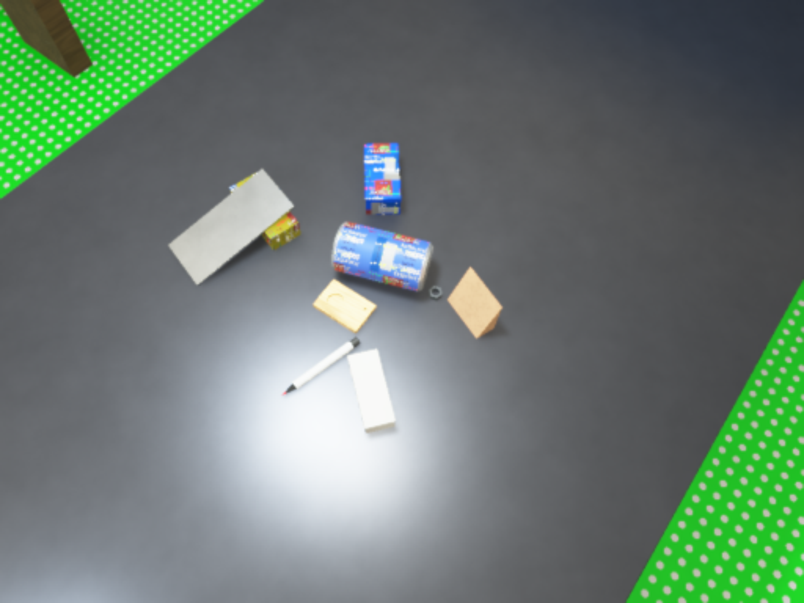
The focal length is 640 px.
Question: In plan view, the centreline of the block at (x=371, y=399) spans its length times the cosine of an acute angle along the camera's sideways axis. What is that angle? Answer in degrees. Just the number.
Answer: 76

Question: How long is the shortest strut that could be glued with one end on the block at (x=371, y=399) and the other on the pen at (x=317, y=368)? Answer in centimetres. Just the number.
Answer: 1.1

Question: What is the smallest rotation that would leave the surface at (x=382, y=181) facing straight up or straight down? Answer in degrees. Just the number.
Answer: 0

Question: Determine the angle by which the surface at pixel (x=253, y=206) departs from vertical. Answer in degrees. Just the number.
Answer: 74

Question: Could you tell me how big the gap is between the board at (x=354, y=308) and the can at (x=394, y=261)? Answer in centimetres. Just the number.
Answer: 1.2

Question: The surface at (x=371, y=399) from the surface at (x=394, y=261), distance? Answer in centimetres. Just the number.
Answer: 17.5

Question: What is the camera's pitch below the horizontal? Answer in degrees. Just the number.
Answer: 63

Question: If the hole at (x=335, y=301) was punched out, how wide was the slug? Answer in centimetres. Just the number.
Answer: 2.3

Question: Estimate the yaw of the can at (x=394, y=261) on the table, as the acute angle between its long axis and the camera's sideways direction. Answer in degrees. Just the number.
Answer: 15

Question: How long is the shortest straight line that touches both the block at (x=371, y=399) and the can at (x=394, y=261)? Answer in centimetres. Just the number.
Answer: 9.2

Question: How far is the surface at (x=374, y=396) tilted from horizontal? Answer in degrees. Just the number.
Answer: 0

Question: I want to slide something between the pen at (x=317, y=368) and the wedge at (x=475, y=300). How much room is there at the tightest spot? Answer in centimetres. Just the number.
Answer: 13.2

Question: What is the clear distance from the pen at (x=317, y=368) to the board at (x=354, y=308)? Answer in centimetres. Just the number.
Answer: 0.7

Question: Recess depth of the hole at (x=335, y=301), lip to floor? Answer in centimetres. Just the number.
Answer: 0.5

